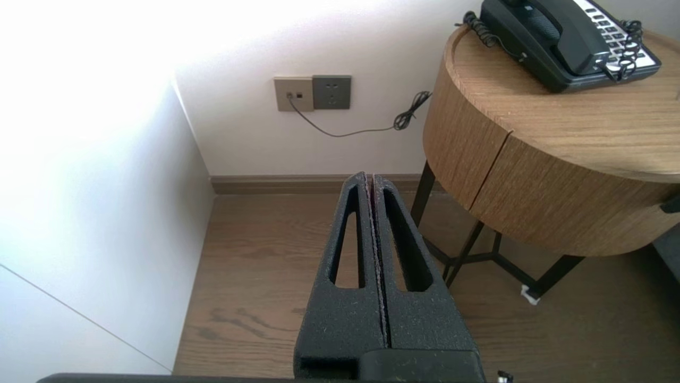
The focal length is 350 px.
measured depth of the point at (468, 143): 0.44 m
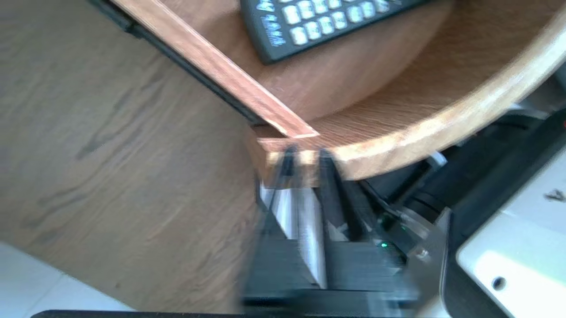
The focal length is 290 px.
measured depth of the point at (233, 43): 0.21 m
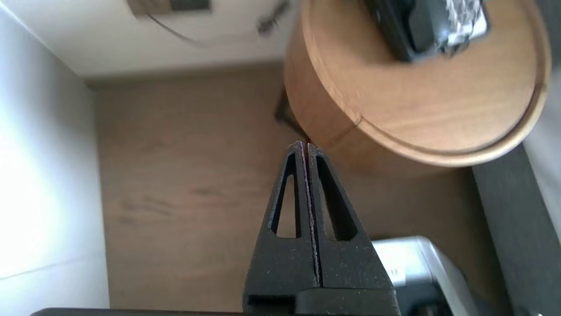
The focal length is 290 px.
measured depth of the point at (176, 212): 0.83 m
